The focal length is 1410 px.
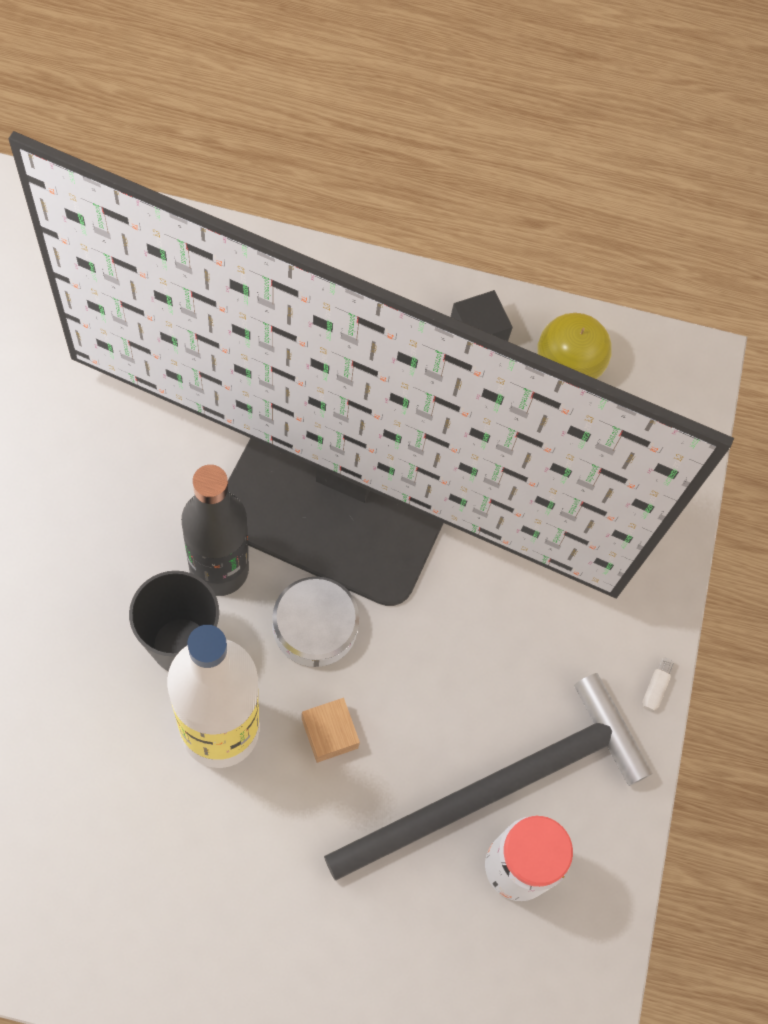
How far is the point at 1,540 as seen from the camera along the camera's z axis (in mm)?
1412

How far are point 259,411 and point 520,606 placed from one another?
0.34 meters

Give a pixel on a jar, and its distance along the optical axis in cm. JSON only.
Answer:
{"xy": [529, 858], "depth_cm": 122.4}

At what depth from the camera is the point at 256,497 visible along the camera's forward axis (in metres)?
1.44

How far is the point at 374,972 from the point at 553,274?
1.43 metres

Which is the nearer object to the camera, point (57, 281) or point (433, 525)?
point (57, 281)

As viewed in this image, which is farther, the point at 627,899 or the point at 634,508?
the point at 627,899

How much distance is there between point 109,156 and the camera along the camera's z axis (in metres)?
2.44

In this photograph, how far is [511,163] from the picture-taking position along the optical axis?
8.177ft

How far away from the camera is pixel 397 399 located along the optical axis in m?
1.18

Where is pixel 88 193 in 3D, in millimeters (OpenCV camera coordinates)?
(-230, -248, 1094)

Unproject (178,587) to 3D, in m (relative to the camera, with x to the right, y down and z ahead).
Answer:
(-0.194, 0.071, 1.326)

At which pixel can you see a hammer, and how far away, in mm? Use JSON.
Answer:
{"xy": [505, 781], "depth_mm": 1337}

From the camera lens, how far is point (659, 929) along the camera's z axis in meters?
2.03

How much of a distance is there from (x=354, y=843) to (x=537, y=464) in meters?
0.40

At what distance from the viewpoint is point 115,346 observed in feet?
4.38

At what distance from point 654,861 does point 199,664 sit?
20.69 inches

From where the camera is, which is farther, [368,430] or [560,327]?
[560,327]

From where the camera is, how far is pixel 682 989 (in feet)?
6.57
